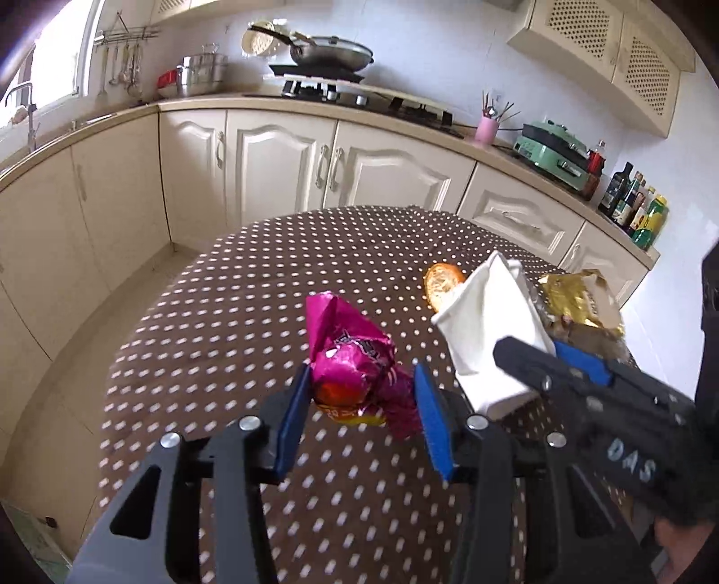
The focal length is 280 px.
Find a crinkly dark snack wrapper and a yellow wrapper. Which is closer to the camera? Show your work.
Crinkly dark snack wrapper: pixel (358, 382), depth ≈ 10.6 cm
Yellow wrapper: pixel (580, 297), depth ≈ 21.3 cm
Depths: 10.6 < 21.3
Closer: crinkly dark snack wrapper
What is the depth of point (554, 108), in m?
0.800
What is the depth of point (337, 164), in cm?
76.0
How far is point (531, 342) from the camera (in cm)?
12.5
